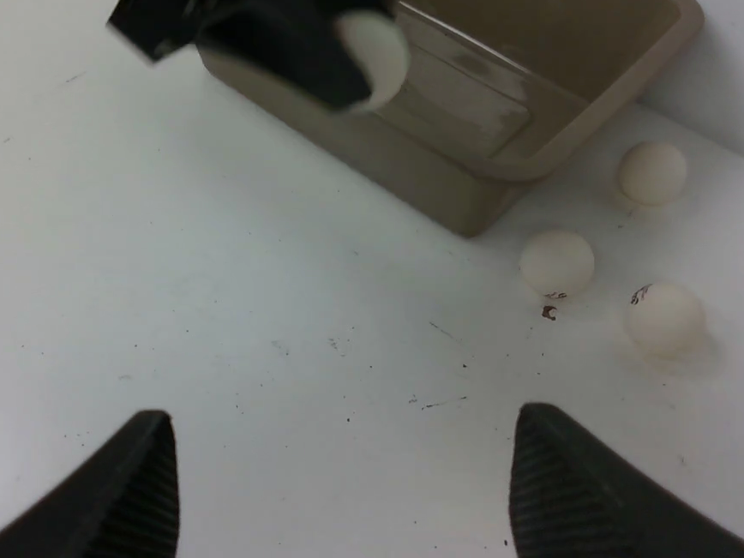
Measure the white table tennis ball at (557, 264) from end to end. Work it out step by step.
Real size: about 4.0 cm
Edges: (519, 264), (594, 264)
Apparent size = 594 - 519 = 75 px
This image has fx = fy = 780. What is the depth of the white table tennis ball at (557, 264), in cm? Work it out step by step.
Distance = focal length * real size / apparent size = 780 * 4.0 / 75 = 41.6 cm
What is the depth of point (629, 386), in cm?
42.2
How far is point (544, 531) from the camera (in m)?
0.103
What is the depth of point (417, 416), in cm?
40.5
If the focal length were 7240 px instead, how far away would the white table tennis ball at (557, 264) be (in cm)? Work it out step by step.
Distance = focal length * real size / apparent size = 7240 * 4.0 / 75 = 386.1 cm
